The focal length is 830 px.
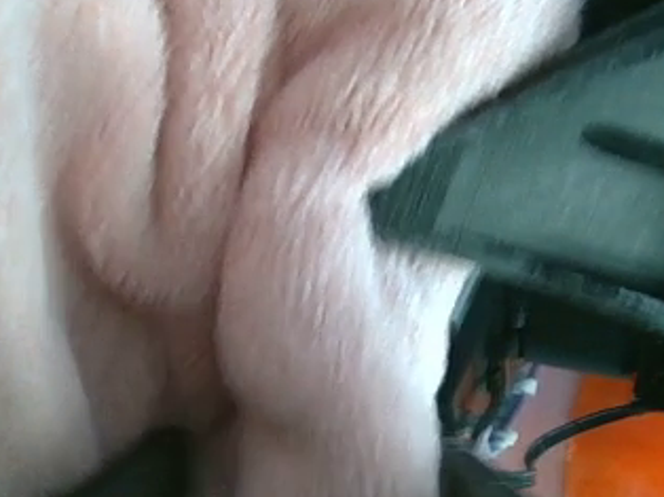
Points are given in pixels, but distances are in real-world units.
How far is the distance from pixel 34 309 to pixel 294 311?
0.033 meters

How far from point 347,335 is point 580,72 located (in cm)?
5.1

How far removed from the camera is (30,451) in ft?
0.336

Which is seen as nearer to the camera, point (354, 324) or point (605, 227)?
point (354, 324)

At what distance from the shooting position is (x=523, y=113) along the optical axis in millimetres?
122

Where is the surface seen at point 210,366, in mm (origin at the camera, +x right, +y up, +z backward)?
(-19, -19, -129)

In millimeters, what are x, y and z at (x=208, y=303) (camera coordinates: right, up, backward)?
(-18, -8, -121)

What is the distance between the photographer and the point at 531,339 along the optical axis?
0.404 meters

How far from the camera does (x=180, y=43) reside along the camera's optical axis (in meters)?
0.111

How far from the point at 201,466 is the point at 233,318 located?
3.7cm

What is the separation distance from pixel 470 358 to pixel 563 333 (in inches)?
2.44

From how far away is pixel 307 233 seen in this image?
0.358ft

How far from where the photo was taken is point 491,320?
381 millimetres

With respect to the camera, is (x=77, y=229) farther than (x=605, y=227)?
No

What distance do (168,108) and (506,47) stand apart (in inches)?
1.86

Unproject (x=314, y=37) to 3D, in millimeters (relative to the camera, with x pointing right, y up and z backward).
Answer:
(-2, 28, -115)

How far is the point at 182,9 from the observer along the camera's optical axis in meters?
0.110

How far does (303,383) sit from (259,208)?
2.4 centimetres

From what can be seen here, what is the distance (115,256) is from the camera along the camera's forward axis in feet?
0.375

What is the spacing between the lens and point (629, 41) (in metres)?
0.122
